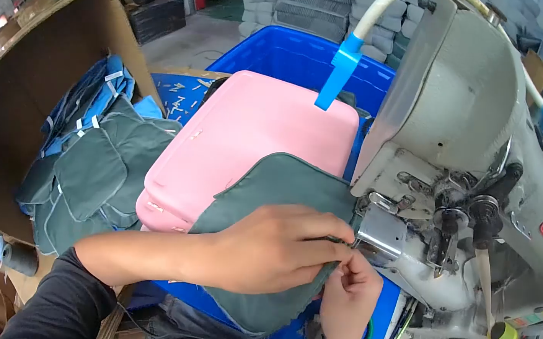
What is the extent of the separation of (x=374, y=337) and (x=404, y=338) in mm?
88

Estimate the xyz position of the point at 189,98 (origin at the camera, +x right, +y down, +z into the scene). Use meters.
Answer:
(-0.234, -0.213, 0.639)

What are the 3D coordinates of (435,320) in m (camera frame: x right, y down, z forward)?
(0.281, 0.229, 0.254)

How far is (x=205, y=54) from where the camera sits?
6.461ft

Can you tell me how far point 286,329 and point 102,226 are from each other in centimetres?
42.6

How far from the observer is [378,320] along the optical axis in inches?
12.64

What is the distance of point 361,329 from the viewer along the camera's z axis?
0.205 meters

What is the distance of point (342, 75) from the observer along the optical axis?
0.147 meters

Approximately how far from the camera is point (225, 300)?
0.249 metres

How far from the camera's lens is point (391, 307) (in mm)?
334

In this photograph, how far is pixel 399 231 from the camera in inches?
9.99

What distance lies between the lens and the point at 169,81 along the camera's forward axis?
694mm

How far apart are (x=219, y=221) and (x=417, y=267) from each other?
0.270 metres

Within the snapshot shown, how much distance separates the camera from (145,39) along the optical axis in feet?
6.563

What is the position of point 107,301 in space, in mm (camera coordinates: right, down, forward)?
(-224, 176, 226)
